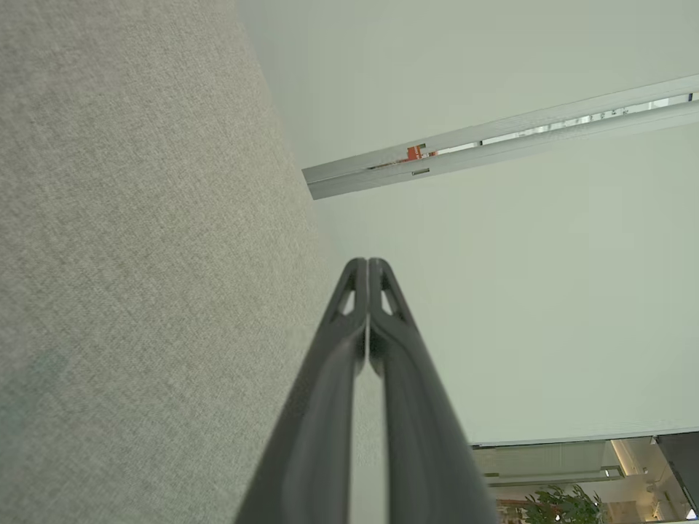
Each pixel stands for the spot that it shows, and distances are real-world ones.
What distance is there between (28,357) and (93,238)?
53 millimetres

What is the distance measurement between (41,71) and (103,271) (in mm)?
86

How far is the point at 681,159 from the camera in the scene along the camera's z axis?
0.603 metres

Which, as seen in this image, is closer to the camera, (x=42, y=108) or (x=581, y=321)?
(x=42, y=108)

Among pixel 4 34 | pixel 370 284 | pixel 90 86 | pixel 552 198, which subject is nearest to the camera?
pixel 370 284

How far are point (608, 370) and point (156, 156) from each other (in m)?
1.084

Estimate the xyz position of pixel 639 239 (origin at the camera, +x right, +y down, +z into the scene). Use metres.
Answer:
(0.589, -0.046, 0.695)

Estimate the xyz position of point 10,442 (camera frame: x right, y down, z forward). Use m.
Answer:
(-0.115, 0.062, 0.118)

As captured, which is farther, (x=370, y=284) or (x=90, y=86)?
(x=90, y=86)

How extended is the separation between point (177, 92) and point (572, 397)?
113.3 cm

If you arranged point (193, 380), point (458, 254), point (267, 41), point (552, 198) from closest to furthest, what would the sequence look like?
point (193, 380) → point (267, 41) → point (552, 198) → point (458, 254)

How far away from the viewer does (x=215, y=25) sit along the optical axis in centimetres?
27.0

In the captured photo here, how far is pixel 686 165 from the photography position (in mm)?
606

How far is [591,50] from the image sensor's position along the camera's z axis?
544 millimetres

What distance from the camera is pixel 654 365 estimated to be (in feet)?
2.793

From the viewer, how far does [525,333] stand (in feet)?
2.844

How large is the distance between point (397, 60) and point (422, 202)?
27.0cm

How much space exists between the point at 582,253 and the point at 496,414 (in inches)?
22.28

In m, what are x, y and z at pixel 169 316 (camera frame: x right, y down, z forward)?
(-0.093, 0.028, 0.185)

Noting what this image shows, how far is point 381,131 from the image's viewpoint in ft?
2.186

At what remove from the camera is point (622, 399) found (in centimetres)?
92.6

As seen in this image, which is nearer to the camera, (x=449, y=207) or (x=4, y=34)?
(x=4, y=34)

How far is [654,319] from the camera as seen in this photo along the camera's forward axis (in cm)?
78.7
